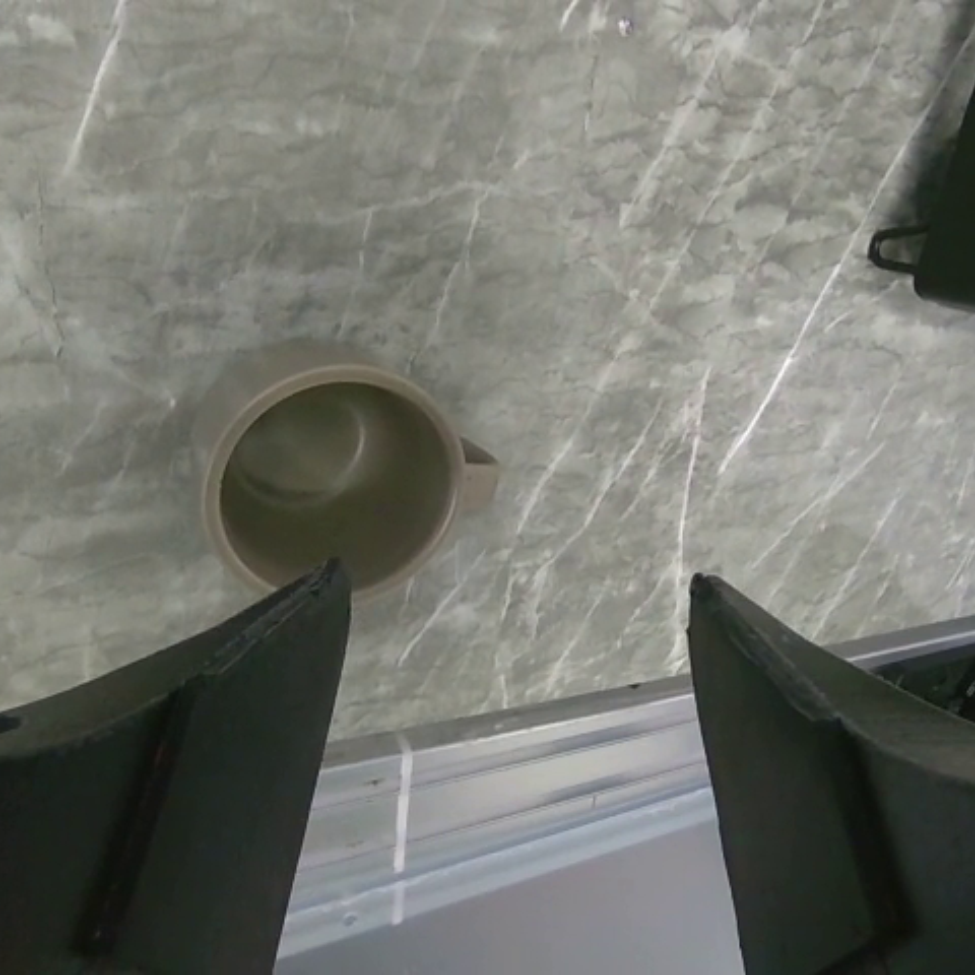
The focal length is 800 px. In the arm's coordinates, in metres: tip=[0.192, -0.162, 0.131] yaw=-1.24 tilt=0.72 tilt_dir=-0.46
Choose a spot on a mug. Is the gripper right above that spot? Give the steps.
Mug: pixel (330, 456)
Going straight down, the gripper lands at: (329, 422)
Gap right in the image ≈ -0.001 m
Gap up in the image ≈ -0.010 m
Image right, in the arm's axes = (cos(yaw), sin(yaw)) = (cos(-1.24), sin(-1.24)) = (0.325, -0.946)
Image up, in the arm's axes = (-sin(yaw), cos(yaw)) = (0.946, 0.325)
Move = gap right · image right + gap up · image up = -0.001 · (0.325, -0.946) + (-0.010) · (0.946, 0.325) = (-0.010, -0.002) m
Goal = tip + move = (0.192, -0.162) + (-0.010, -0.002) = (0.182, -0.164) m
Length of the move = √((-0.010)² + (-0.002)²) = 0.010 m
Lined up (within 0.02 m)? 0.010 < 0.02, so yes
